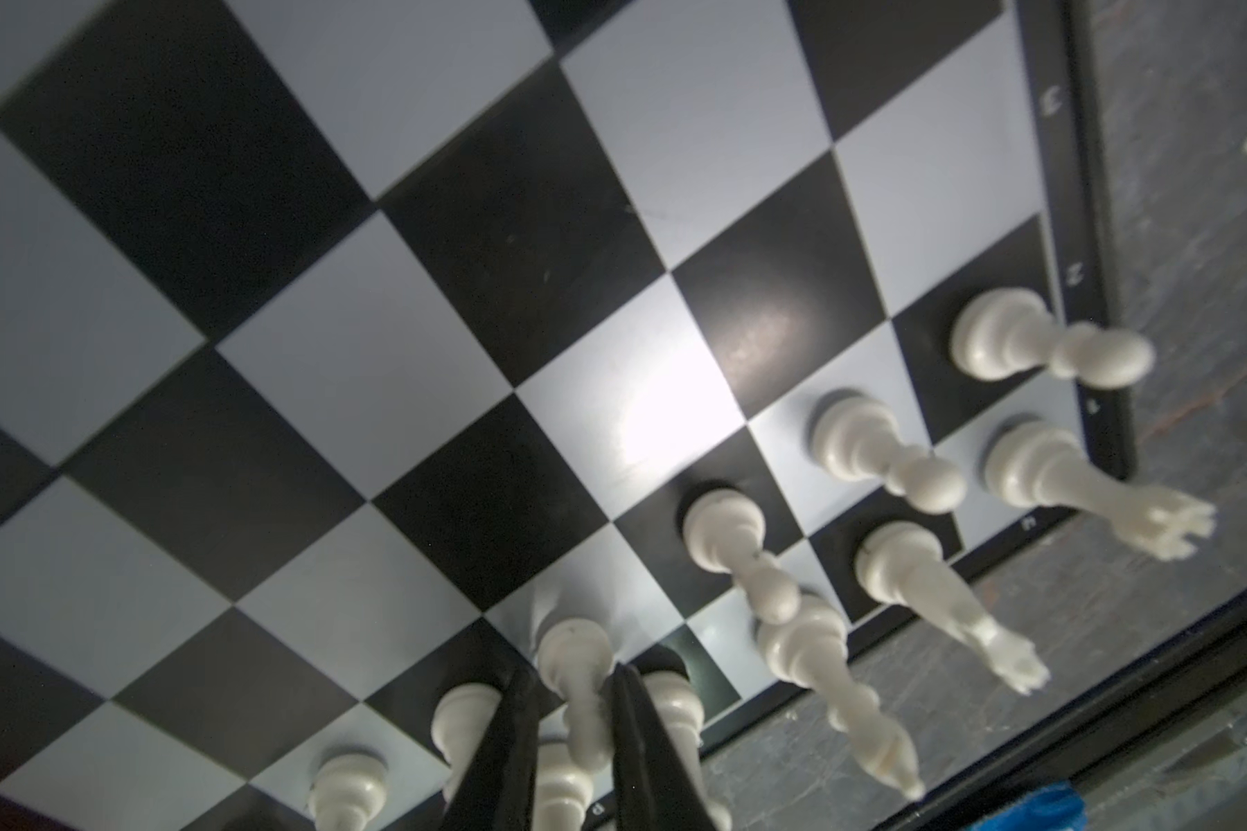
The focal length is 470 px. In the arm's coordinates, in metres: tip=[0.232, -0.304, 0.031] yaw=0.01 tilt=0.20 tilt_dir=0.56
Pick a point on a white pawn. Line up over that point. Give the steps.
White pawn: at (576, 648)
Going straight down, the gripper lands at: (573, 693)
Gap right in the picture ≈ 0.002 m
Gap up in the picture ≈ 0.007 m
Picture right, in the arm's axes = (cos(yaw), sin(yaw)) = (cos(0.01), sin(0.01)) = (1.000, 0.010)
Picture up, in the arm's axes = (-sin(yaw), cos(yaw)) = (-0.010, 1.000)
Move = gap right × picture right + gap up × picture up = 0.002 × (1.000, 0.010) + 0.007 × (-0.010, 1.000) = (0.002, 0.007) m
Target = tip + move = (0.232, -0.304) + (0.002, 0.007) = (0.234, -0.297) m
Length of the move = √(0.002² + 0.007²) = 0.007 m
Lined up to begin with (within 0.02 m)? 0.007 < 0.02, so yes
